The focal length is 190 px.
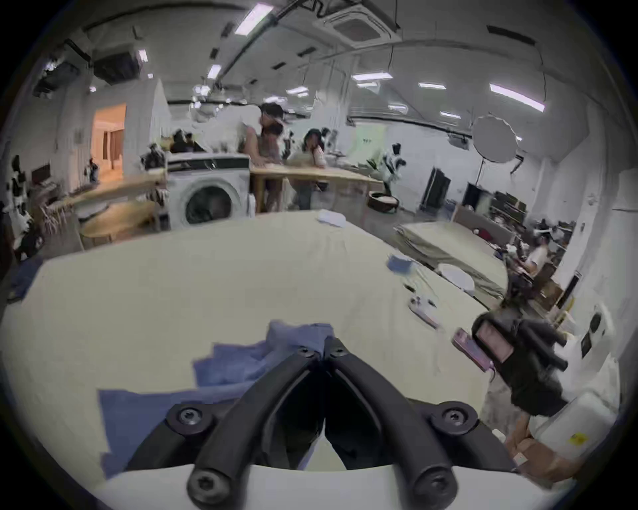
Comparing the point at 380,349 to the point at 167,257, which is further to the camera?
the point at 167,257

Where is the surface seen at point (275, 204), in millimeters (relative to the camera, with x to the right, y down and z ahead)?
(-543, -635, 2249)

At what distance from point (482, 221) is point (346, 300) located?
319.6 cm

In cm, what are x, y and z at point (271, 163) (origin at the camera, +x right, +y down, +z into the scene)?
(-47.9, -91.9, 171.6)

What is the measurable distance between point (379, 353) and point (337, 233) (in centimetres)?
63.1

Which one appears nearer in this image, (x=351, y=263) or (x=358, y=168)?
(x=351, y=263)

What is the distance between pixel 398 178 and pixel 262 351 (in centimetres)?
400.5

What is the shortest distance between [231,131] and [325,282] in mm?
1627

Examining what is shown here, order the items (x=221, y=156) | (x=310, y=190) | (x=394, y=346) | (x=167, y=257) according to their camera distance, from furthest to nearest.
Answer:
(x=310, y=190) → (x=221, y=156) → (x=167, y=257) → (x=394, y=346)

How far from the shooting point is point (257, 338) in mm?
350

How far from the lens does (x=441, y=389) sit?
29.2 centimetres

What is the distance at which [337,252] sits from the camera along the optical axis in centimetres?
73.2

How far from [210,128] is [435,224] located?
8.959ft

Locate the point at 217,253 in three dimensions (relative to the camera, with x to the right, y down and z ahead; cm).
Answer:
(-34.2, -0.8, 57.9)

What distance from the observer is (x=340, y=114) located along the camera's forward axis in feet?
17.879

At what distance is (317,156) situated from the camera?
212.3 cm

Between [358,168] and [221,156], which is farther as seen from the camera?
[358,168]

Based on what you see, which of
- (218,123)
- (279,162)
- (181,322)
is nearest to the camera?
(181,322)

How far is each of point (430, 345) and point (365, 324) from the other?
0.622 ft

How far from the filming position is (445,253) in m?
1.357

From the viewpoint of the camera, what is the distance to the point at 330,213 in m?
1.128

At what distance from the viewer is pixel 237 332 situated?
0.349 metres

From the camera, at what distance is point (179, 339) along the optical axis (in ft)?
0.950
